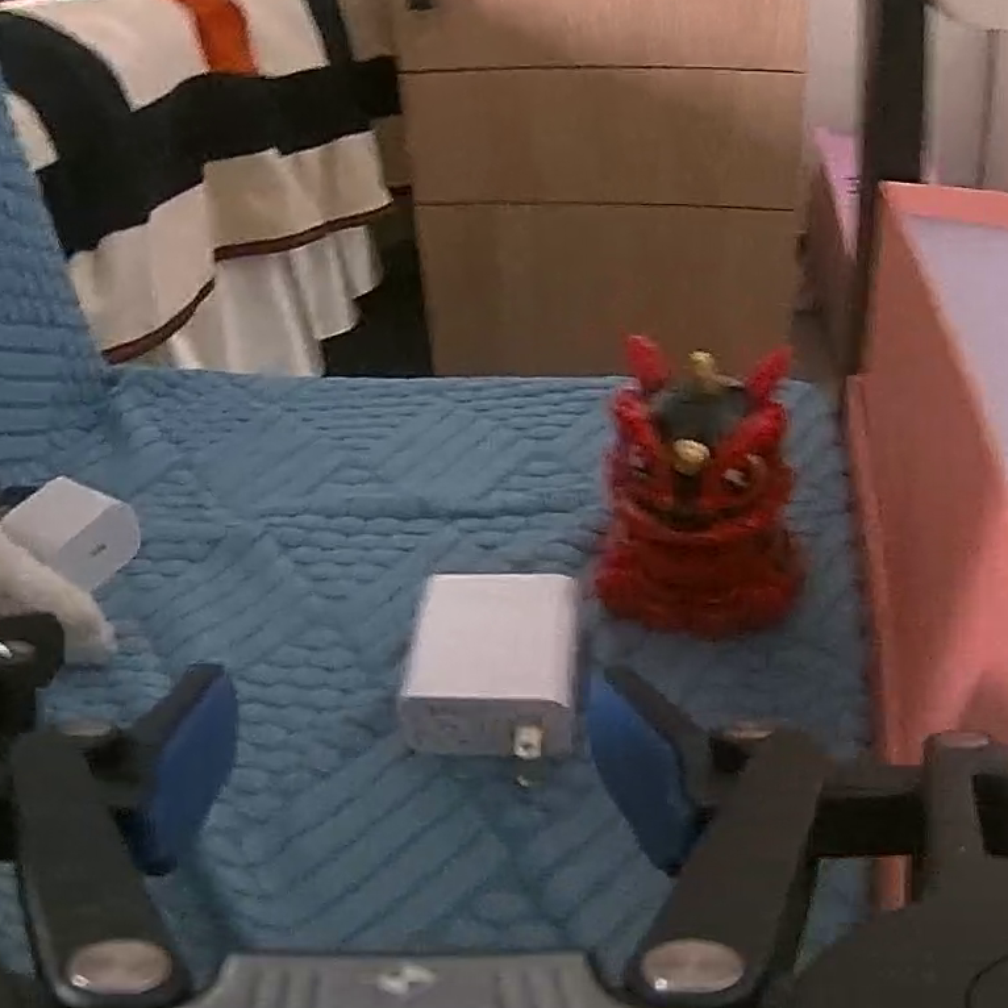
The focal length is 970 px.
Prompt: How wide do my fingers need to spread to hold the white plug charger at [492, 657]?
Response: 5.4 cm

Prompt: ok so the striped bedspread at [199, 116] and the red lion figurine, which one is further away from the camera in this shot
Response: the striped bedspread

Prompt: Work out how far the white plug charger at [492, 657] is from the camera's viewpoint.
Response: 31.1 cm

